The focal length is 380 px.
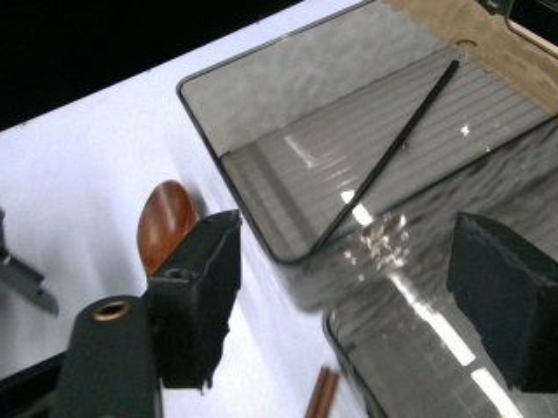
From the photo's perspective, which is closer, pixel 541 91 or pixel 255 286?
pixel 255 286

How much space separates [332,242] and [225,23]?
1.191 feet

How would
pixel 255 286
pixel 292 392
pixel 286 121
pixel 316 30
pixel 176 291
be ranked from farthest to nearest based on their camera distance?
pixel 286 121, pixel 316 30, pixel 255 286, pixel 292 392, pixel 176 291

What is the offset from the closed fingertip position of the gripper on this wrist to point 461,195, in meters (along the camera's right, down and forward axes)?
(0.081, -0.016, 0.086)

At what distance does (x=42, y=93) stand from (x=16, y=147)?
96mm

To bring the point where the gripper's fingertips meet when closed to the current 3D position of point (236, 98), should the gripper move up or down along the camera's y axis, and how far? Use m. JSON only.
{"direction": "up", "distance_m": 0.089}

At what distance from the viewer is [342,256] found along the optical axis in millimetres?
180

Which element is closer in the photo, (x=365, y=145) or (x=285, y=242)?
(x=285, y=242)

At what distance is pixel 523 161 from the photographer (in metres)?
0.205

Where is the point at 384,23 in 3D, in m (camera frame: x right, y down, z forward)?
(0.082, -0.144, 0.288)

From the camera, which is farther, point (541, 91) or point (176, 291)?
point (541, 91)

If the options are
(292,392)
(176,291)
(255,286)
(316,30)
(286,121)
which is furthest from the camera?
(286,121)

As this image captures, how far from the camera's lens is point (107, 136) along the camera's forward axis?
0.352m

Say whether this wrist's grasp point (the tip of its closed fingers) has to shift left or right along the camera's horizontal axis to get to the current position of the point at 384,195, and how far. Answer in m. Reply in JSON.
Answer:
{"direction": "right", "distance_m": 0.057}

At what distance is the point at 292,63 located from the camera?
0.278 metres

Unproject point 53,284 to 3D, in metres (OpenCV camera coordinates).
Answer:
(-0.158, 0.053, 0.277)

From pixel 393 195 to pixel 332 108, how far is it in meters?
0.101

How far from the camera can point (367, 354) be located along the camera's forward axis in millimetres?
208

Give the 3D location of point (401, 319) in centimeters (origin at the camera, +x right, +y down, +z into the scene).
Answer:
(7.2, 6.4, 21.4)

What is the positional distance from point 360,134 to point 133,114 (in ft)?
0.696

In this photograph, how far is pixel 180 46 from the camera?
1.450 ft

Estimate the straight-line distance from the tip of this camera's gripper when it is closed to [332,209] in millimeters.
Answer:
155

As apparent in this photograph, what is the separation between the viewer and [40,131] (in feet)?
1.224

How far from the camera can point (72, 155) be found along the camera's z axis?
0.347 m

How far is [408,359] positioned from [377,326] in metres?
0.024

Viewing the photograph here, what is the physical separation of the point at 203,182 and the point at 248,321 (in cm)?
12.0

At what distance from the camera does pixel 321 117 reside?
1.028ft
